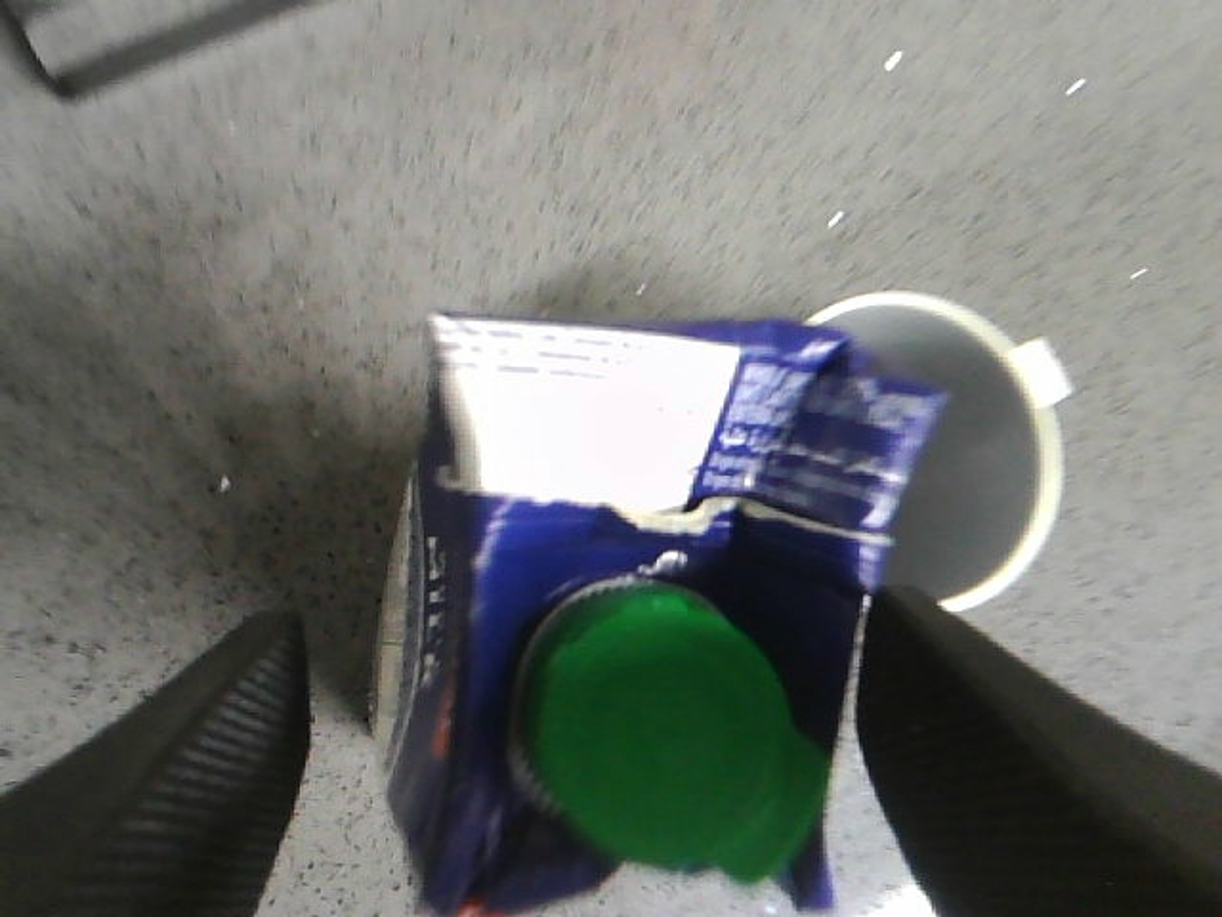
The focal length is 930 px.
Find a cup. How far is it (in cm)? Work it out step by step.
Pixel: (982, 497)
Opposite edges: (922, 295), (1007, 586)
Apparent size = sqrt((1007 - 922)^2 + (586 - 295)^2) = 303 px
Actual size ≈ 8.2 cm
Depth = focal length * actual size / apparent size = 930 * 8.2 / 303 = 25.2 cm
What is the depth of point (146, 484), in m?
0.30
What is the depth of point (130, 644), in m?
0.28
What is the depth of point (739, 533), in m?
0.13
